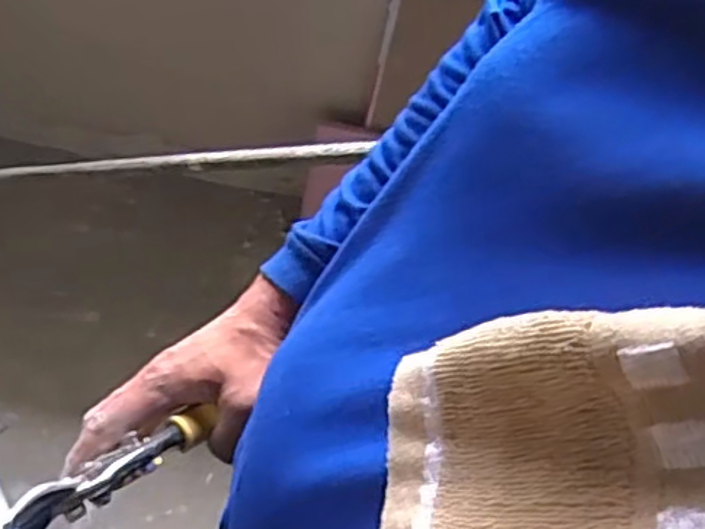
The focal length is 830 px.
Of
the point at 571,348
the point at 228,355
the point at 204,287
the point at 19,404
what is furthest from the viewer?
the point at 204,287

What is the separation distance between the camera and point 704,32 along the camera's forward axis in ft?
0.75

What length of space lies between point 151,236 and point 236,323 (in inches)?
42.92

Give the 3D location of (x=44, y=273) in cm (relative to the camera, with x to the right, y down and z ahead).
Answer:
(-56.8, 1.7, 146.7)

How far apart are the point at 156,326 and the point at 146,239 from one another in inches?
7.05

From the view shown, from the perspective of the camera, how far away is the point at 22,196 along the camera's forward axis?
149.8cm

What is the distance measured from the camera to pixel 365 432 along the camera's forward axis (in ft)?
0.97

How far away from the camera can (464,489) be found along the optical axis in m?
0.23

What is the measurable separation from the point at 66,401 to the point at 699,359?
133.8 centimetres

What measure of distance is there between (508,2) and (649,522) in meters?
0.36

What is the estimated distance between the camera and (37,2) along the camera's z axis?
1.37m

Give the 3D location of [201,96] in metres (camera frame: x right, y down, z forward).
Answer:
(-0.290, -0.321, 1.569)

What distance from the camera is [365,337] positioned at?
324 millimetres

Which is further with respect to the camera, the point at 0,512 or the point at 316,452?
the point at 0,512

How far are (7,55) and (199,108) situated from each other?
0.36 metres

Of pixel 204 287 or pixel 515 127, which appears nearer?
pixel 515 127

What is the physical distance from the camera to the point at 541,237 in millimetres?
261

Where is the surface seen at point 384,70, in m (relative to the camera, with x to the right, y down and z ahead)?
(0.044, -0.291, 1.270)

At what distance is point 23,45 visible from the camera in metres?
1.44

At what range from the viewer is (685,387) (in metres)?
0.18

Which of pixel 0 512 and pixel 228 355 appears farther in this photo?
pixel 228 355

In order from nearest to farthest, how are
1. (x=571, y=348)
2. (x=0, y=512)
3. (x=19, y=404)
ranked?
(x=571, y=348), (x=0, y=512), (x=19, y=404)
